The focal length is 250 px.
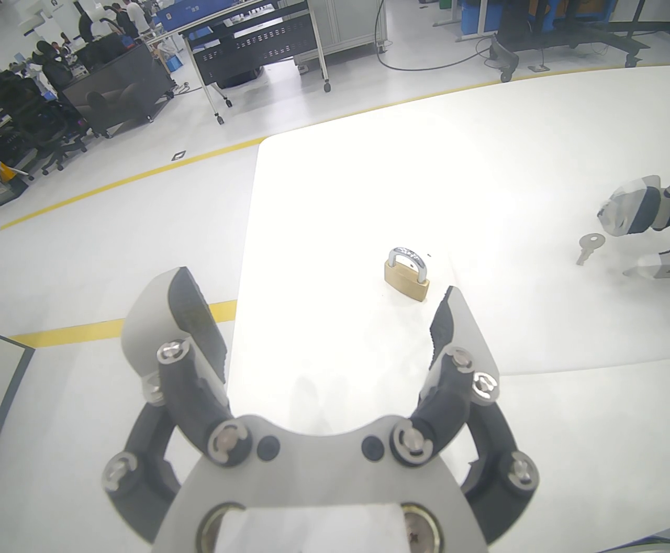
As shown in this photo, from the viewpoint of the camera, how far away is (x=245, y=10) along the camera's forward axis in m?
1.649

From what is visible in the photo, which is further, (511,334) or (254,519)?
(511,334)

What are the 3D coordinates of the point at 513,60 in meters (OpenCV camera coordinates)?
(1.275, -1.458, 1.553)

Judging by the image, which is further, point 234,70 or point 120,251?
point 234,70

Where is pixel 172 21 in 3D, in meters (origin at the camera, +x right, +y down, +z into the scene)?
(-1.088, -1.808, 1.619)

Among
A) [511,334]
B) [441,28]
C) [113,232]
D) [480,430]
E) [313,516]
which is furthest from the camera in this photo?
[441,28]

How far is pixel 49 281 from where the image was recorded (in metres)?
1.534

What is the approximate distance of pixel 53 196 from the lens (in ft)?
7.395

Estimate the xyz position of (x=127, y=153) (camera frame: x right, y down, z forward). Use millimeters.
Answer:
(-1952, -1204, 2364)

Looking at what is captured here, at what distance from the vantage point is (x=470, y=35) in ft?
7.340

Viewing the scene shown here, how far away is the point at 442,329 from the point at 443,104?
0.472 metres

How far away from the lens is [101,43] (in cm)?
233.1

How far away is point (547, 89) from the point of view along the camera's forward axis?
390 mm

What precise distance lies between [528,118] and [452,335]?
45.5cm

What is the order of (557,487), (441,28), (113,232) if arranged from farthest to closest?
(441,28) > (113,232) > (557,487)

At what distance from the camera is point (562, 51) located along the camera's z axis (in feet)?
5.820

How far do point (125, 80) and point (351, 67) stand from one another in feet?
7.726

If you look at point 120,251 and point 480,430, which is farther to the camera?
point 120,251

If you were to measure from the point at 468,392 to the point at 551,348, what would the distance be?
0.627 ft

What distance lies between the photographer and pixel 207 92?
2.058m

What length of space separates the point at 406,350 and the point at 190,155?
2.389m

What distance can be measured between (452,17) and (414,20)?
19.92 inches

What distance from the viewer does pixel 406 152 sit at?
370 millimetres
